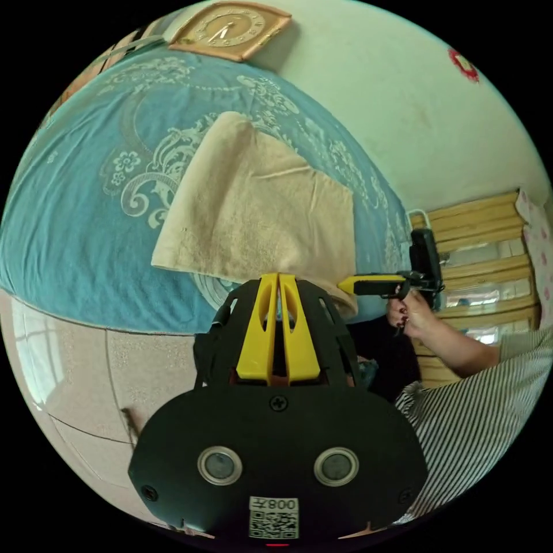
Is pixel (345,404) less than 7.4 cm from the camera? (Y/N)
Y
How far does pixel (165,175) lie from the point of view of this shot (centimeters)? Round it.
21 cm
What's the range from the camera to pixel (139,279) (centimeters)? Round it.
18 cm
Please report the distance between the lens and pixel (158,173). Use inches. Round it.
8 in
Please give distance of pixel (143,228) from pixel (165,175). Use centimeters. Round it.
11 cm
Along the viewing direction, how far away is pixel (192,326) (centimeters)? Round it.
22 cm
